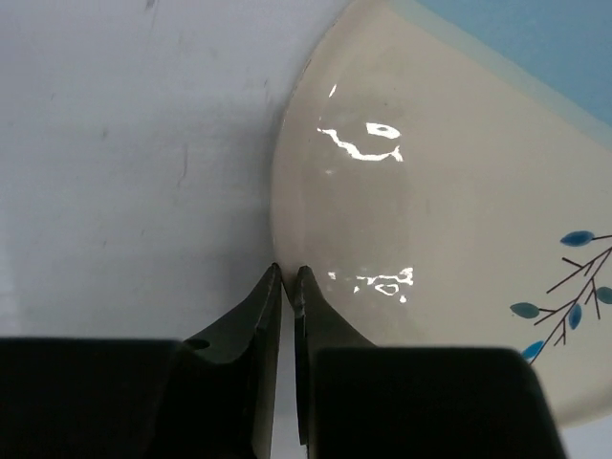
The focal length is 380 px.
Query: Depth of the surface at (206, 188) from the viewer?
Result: 5.9 inches
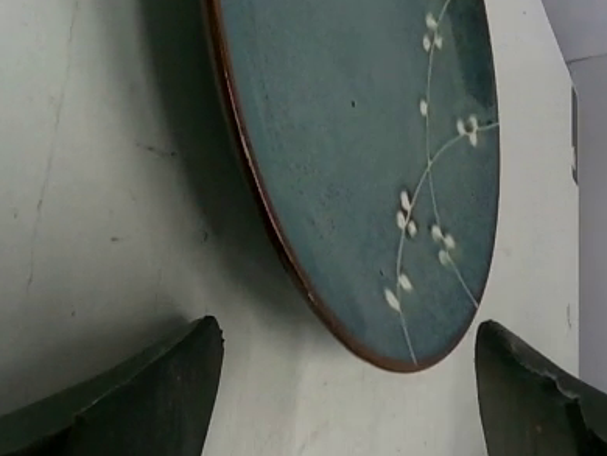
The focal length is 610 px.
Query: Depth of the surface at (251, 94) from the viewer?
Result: 6.2 inches
